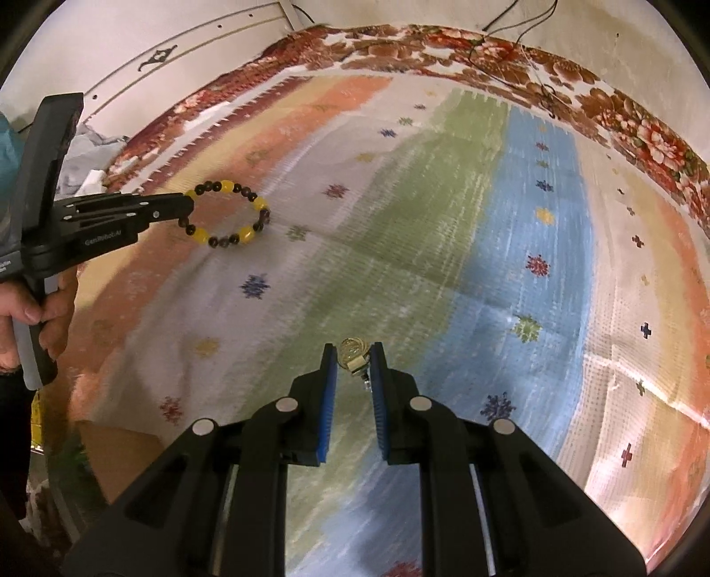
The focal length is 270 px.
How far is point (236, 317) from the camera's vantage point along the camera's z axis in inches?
7.43

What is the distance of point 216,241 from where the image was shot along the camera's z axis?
225 mm

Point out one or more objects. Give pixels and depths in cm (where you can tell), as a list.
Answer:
- tag [352,352]: 12.1 cm
- cardboard box [116,462]

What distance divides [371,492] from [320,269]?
157 millimetres

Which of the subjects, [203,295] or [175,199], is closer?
[175,199]

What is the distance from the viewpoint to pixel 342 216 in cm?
22.8

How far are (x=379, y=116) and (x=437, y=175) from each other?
0.155 meters

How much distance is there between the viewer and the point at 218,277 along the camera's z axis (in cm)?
20.8

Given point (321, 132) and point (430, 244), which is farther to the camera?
point (321, 132)

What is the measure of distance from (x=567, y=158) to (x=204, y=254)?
46.4 cm

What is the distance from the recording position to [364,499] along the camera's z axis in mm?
121

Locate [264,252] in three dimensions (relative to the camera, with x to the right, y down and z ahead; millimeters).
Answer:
(-75, -29, 217)

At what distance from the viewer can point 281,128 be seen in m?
0.335

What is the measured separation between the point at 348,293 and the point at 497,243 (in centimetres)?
12.6

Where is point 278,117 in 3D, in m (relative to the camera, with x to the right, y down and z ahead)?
(-0.122, -0.270, 0.361)

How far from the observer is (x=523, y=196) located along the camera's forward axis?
0.224 metres

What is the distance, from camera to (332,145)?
0.950ft

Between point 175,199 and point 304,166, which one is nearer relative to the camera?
point 175,199
